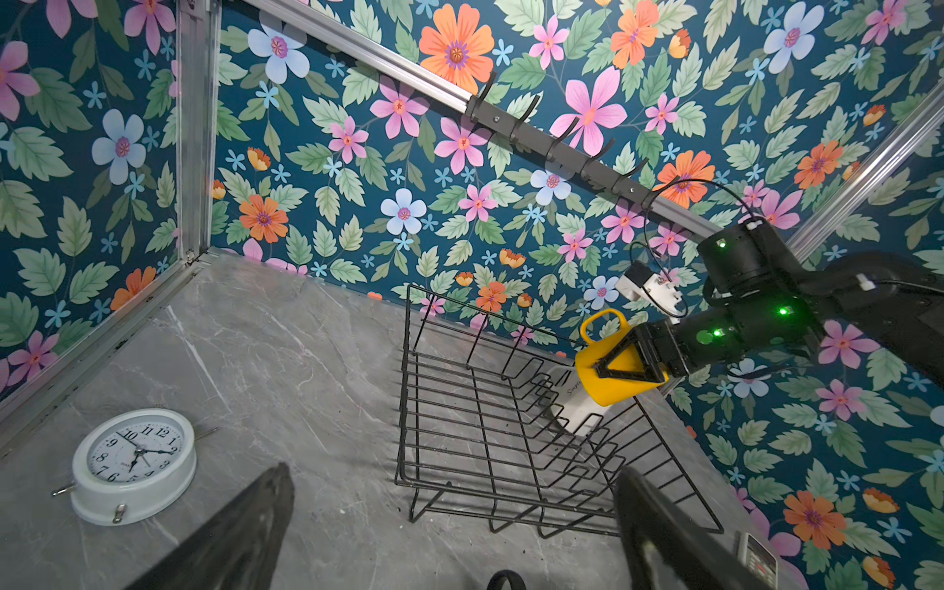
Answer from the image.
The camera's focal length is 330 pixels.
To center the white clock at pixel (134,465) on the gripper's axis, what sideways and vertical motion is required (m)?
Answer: Go 0.284 m to the left and 0.170 m down.
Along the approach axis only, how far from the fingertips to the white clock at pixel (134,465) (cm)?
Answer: Roughly 14.4 cm.
